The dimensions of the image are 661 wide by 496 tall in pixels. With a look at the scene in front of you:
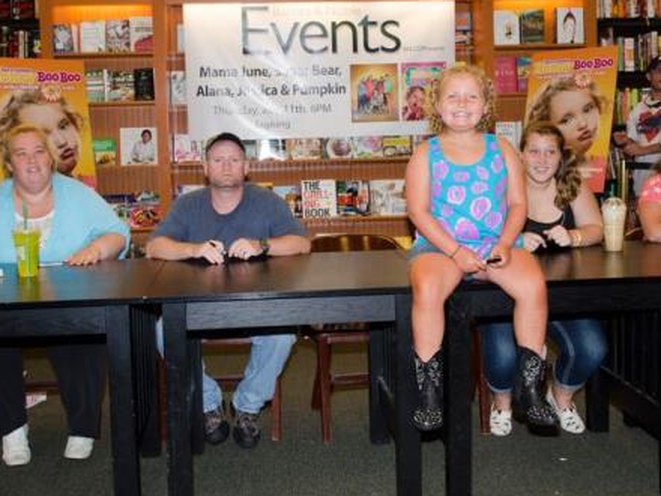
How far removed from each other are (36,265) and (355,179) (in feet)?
10.7

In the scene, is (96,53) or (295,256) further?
(96,53)

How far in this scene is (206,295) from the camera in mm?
2598

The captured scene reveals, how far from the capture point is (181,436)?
8.91 ft

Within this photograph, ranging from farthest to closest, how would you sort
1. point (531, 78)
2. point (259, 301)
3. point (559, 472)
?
point (531, 78) > point (559, 472) > point (259, 301)

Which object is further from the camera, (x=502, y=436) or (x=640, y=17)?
(x=640, y=17)

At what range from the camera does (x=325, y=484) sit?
3.09m

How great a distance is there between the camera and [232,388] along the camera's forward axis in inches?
148

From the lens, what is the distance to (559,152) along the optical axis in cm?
341

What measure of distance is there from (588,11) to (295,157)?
209 centimetres

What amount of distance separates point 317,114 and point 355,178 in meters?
0.51

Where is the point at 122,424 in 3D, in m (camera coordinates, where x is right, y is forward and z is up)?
(-0.58, 2.65, -0.49)

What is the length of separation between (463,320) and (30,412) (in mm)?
2170

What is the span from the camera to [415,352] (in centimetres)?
268

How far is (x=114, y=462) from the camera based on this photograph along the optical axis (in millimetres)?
2653

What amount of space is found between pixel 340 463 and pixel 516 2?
3.78m

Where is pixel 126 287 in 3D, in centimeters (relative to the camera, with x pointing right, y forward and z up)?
(-59, 275, -12)

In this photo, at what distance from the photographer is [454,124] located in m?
2.81

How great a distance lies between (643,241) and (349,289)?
1.42 meters

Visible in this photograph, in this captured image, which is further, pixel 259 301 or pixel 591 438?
pixel 591 438

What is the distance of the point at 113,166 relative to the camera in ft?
19.7

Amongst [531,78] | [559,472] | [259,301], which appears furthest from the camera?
[531,78]

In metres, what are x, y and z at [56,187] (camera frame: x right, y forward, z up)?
(-0.99, 3.44, 0.22)
